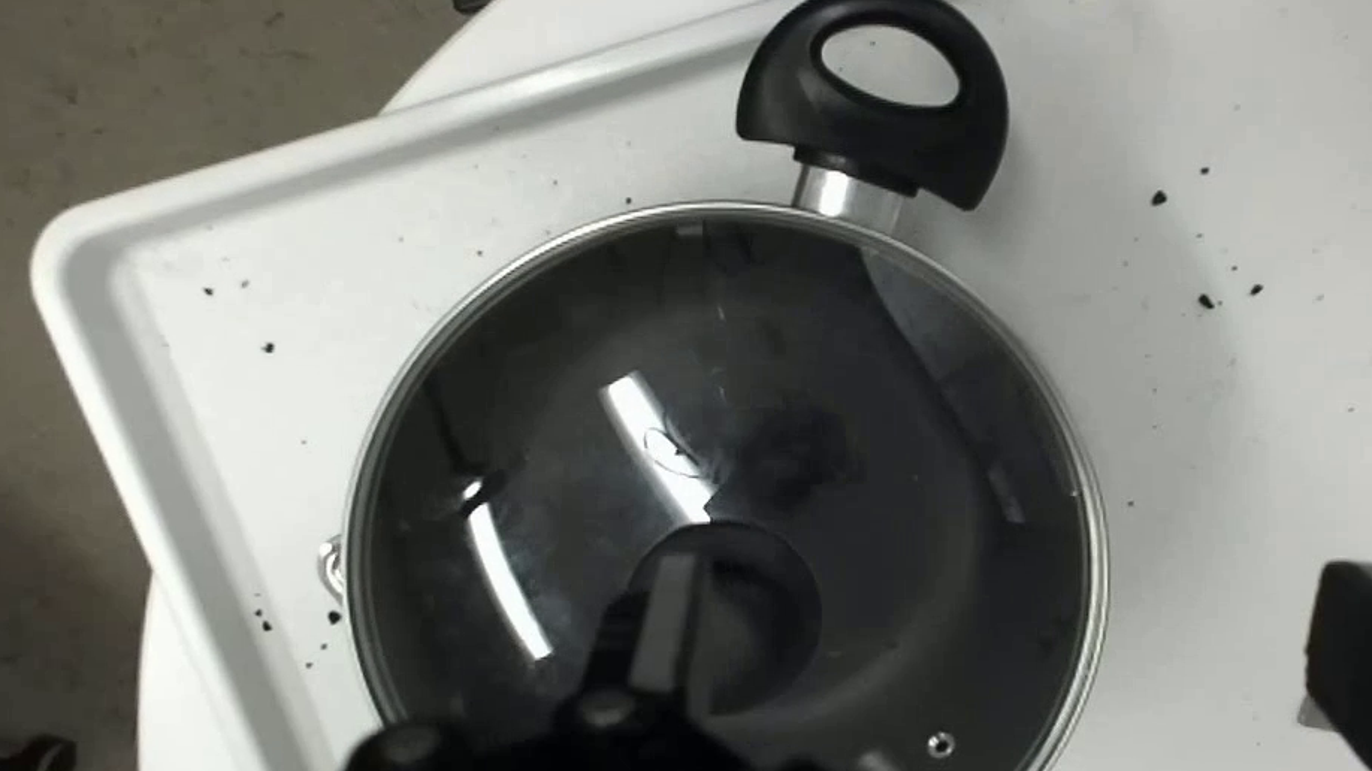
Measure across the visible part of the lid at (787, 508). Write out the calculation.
Actual size: about 25.0 cm
Edges: (383, 423), (1089, 573)
Size in the image = sqrt((1089 - 383)^2 + (573 - 423)^2) = 722 px
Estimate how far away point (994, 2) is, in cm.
41.2
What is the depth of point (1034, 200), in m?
0.428
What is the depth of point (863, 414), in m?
0.425
